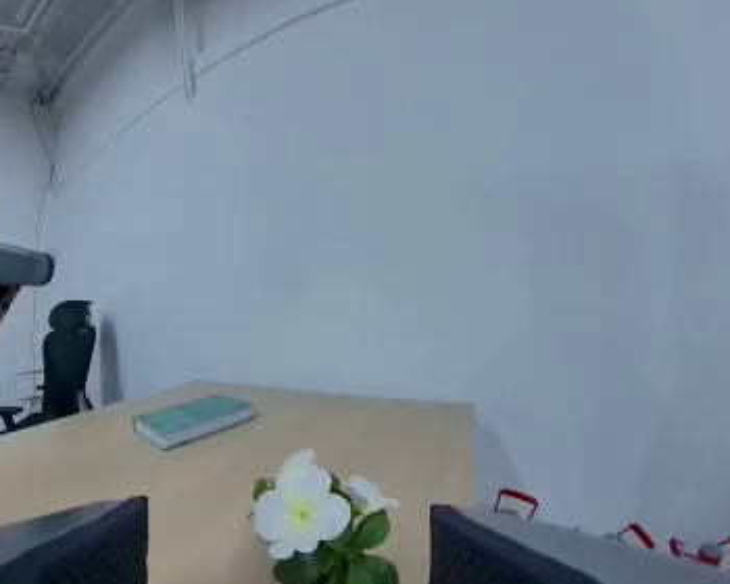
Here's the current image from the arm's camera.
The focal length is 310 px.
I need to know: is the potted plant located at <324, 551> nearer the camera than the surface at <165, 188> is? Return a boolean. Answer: true
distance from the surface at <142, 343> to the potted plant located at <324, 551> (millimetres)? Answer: About 1539 mm apart.
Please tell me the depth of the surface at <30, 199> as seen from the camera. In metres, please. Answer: The camera is 1.561 m from the surface at <30, 199>.
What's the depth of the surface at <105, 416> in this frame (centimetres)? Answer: It's about 61.2 cm away.
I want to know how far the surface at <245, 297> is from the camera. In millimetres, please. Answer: 1074 mm from the camera.
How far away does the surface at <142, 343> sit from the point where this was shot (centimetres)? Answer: Close to 127.6 cm.
